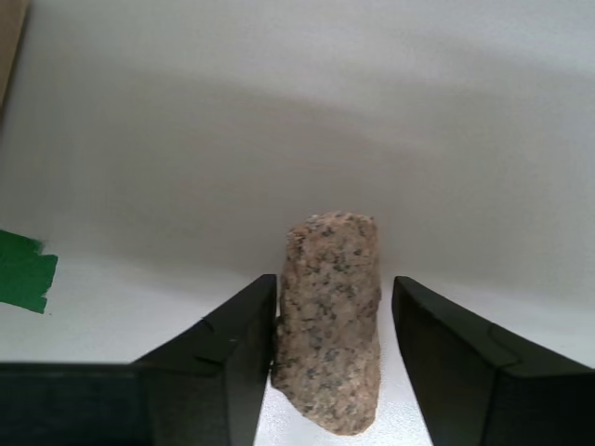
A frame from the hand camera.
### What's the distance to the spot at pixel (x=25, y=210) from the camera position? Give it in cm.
The depth is 12.9 cm.

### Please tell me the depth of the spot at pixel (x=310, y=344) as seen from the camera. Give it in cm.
Roughly 9.2 cm.

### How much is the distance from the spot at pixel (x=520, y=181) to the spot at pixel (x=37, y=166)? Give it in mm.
About 167 mm.

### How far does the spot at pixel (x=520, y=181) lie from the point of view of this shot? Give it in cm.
Roughly 11.5 cm.

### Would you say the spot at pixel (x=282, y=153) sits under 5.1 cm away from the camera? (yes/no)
No.

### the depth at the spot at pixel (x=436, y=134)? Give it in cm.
Approximately 11.7 cm.

